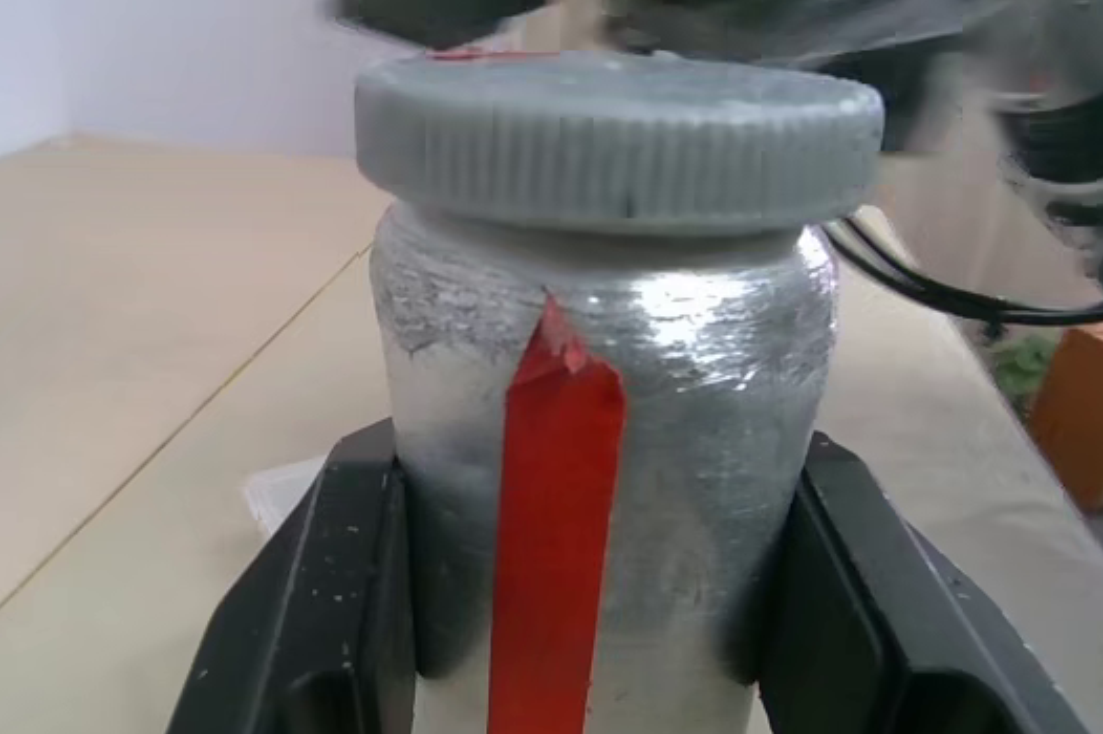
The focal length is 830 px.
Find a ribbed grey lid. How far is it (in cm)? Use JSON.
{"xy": [592, 143], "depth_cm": 5.7}
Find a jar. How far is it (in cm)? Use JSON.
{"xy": [649, 191], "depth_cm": 5.7}
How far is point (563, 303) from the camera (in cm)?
6.2
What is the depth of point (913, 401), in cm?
37.3
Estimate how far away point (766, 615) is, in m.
0.08
